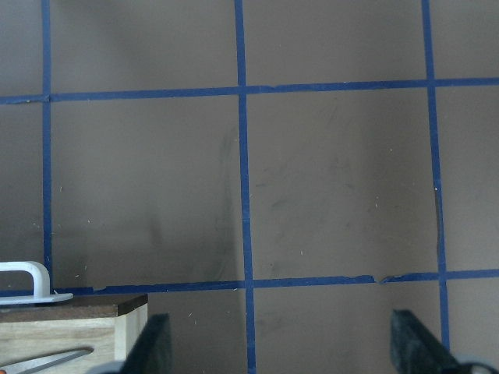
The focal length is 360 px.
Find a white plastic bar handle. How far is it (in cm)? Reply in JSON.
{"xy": [39, 272], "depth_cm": 30.1}
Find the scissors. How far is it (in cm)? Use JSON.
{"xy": [45, 360], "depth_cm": 32.2}
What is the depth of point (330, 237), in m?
0.444
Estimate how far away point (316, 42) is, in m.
0.451
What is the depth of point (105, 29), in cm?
44.9
